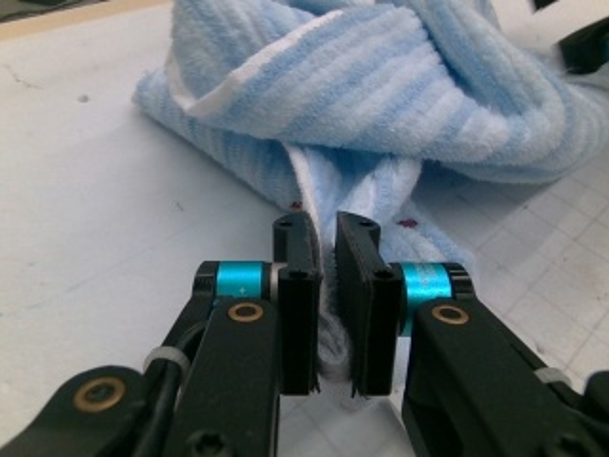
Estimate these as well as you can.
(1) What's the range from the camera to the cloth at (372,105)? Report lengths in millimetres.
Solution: 142 mm
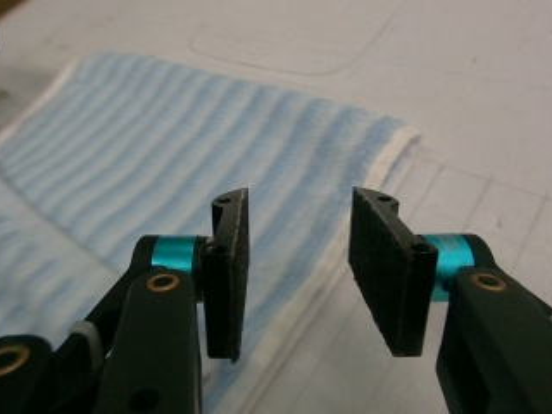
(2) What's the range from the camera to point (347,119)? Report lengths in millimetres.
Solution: 196 mm
